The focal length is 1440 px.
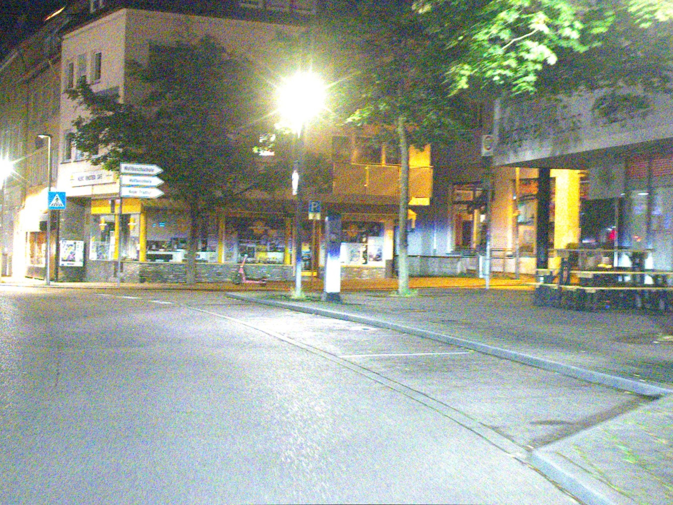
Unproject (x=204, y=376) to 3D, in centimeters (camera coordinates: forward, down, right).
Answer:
(1555, 132, -142)

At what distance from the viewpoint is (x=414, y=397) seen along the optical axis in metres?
13.6

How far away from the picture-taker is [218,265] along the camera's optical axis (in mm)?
53514

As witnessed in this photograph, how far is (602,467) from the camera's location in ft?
29.5

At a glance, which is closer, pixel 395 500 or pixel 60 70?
pixel 395 500

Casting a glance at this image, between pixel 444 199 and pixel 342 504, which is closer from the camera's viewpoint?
pixel 342 504

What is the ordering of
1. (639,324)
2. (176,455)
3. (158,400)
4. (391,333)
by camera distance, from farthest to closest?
(639,324) > (391,333) > (158,400) > (176,455)

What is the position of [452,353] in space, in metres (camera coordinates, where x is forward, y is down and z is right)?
(18.52, 1.29, 1.49)

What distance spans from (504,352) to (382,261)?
129 ft

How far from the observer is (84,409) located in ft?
41.3

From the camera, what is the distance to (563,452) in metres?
9.66

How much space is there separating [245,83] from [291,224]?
1116 cm

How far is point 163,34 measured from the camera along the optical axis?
5134 cm

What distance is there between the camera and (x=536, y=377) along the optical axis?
15.3 metres

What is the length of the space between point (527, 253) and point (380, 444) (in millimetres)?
50969

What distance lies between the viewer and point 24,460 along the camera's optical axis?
9692 mm

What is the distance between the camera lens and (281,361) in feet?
56.9

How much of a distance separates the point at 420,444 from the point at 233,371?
5.88 meters

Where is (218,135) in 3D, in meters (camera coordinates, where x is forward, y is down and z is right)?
(45.21, -3.65, -3.69)

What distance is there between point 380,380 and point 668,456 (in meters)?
5.94

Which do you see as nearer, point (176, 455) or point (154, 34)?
point (176, 455)

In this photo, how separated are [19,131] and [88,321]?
170ft

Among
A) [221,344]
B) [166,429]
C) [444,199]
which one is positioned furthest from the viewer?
[444,199]
